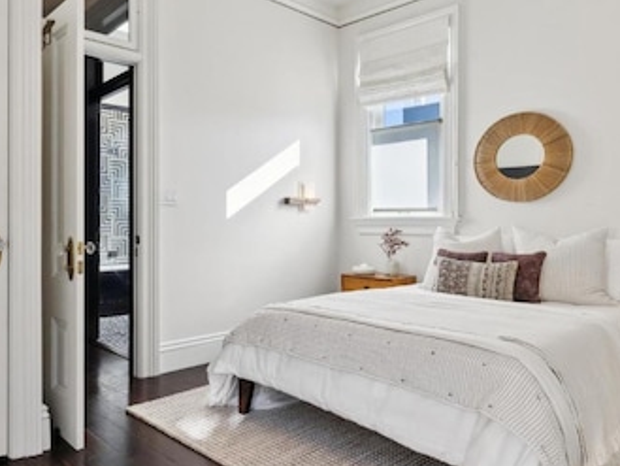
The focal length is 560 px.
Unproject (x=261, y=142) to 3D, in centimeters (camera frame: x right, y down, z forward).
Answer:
(-42, -75, 458)

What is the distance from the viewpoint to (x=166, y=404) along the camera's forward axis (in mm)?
3186

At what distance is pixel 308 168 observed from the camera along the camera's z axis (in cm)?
503

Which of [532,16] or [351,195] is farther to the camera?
[351,195]

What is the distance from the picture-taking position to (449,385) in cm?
221

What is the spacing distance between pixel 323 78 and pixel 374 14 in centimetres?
70

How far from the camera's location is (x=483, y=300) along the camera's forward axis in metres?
3.39

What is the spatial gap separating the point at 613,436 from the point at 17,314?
251 cm

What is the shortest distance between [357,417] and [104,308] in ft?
10.4

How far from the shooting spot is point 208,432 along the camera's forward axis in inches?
110

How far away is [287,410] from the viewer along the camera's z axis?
311 cm

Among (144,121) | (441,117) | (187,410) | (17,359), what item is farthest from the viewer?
(441,117)

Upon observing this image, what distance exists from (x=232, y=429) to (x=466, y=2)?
3610mm

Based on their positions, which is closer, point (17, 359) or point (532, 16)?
point (17, 359)

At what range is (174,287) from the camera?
12.9ft

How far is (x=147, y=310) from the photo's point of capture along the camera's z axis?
12.3 ft

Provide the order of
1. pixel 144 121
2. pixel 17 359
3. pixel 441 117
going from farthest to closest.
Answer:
pixel 441 117 → pixel 144 121 → pixel 17 359

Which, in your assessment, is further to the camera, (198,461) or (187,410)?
(187,410)

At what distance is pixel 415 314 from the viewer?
9.38 ft

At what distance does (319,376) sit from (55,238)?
1.45 m

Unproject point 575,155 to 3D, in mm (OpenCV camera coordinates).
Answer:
(1752, -525, 3987)

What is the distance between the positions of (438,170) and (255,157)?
1.51 metres

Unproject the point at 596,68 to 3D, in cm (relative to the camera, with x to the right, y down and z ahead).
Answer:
(185, -108, 390)
